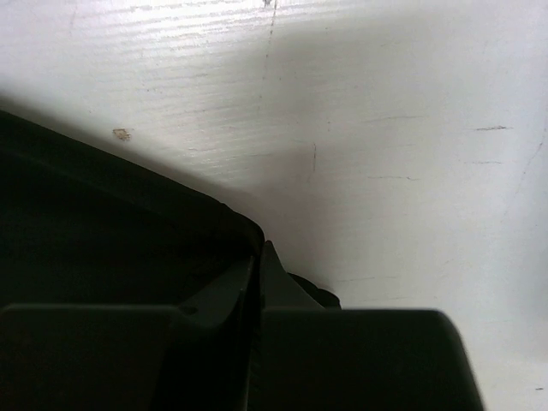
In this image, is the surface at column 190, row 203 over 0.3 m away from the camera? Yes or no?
No.

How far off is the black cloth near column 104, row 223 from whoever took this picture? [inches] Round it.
5

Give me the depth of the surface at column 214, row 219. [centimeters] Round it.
14

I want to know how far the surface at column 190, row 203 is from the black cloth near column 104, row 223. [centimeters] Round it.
4

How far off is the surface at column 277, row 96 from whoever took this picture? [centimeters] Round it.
12

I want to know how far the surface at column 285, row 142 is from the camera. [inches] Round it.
5

